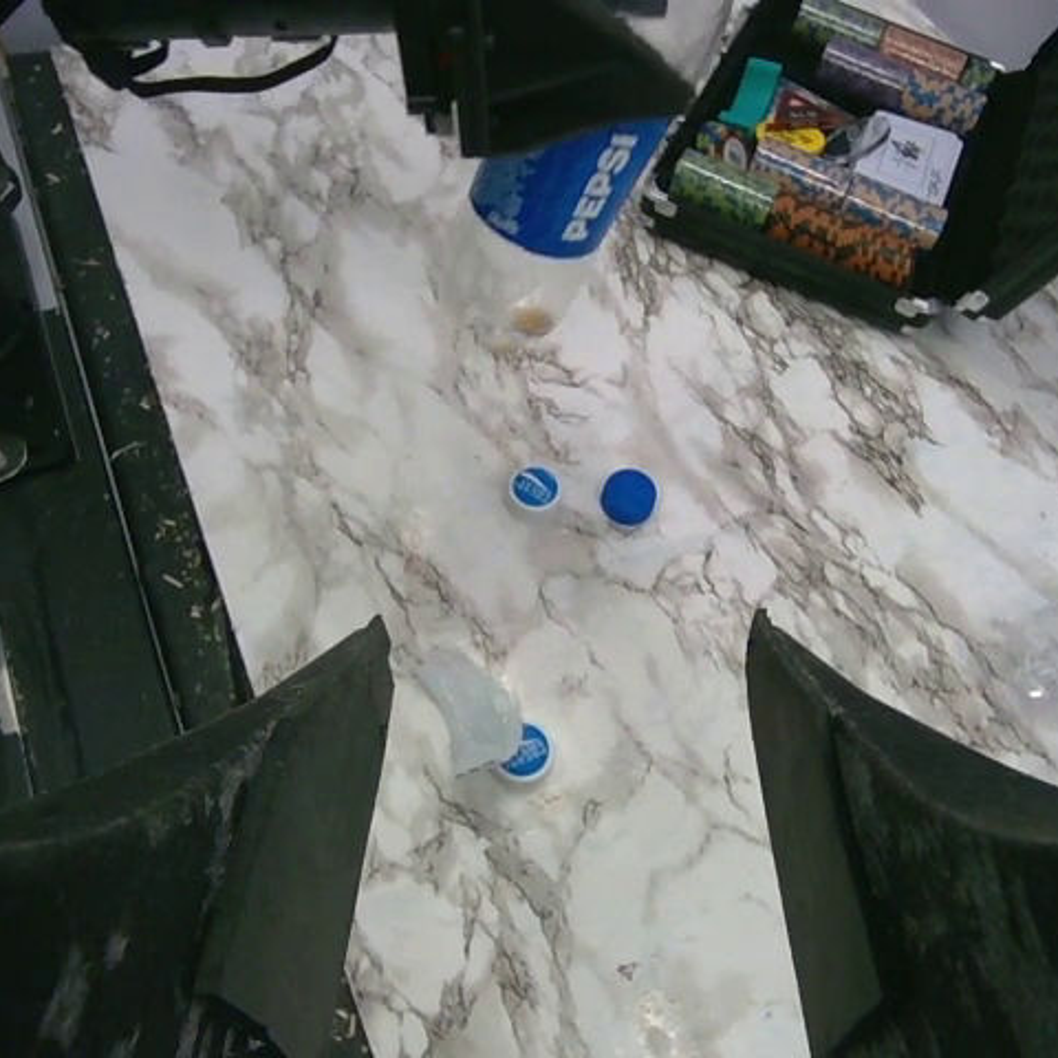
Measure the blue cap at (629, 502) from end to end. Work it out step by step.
True size ≈ 3.3 cm
Edges: (629, 468), (629, 527)
Apparent size = 527 - 468 = 59 px
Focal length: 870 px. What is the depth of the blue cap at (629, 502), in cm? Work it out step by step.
Depth = focal length * true size / apparent size = 870 * 3.3 / 59 = 48.7 cm
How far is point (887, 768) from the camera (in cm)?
8.5
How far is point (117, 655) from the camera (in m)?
0.411
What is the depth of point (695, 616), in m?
0.460
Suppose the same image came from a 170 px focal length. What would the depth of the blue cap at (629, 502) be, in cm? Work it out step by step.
Depth = focal length * true size / apparent size = 170 * 3.3 / 59 = 9.5 cm
